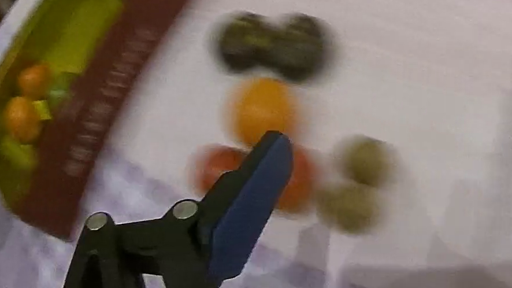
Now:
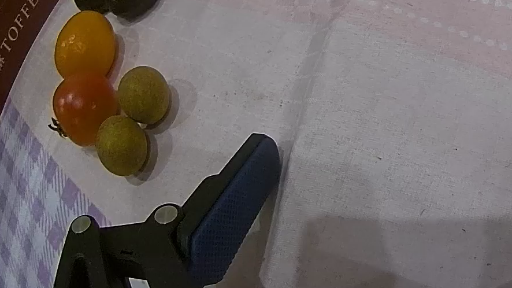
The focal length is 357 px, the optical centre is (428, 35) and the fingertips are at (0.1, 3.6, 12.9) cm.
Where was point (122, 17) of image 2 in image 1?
[290, 79]
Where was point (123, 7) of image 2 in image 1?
[294, 71]
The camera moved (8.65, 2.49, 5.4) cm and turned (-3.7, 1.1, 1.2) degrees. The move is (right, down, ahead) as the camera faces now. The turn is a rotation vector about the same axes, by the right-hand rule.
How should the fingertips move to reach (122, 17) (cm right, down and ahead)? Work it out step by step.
Same point in image 1: (290, 79)
Lens distortion: too large to triangulate
Estimated depth ≈ 13.9 cm
Right of the camera ≈ -16.5 cm
Down from the camera ≈ -1.0 cm
From the fingertips = (right, down, depth) − fingertips = (-16.5, -1.0, 13.9) − (0.1, 3.6, 12.9) = (-16.6, -4.6, 1.0) cm
Between the fingers? no
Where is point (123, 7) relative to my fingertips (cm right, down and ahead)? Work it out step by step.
Same point in image 1: (294, 71)
Lens distortion: too large to triangulate
Estimated depth ≈ 13.6 cm
Right of the camera ≈ -16.1 cm
Down from the camera ≈ -1.5 cm
From the fingertips = (right, down, depth) − fingertips = (-16.1, -1.5, 13.6) − (0.1, 3.6, 12.9) = (-16.2, -5.1, 0.7) cm
Between the fingers? no
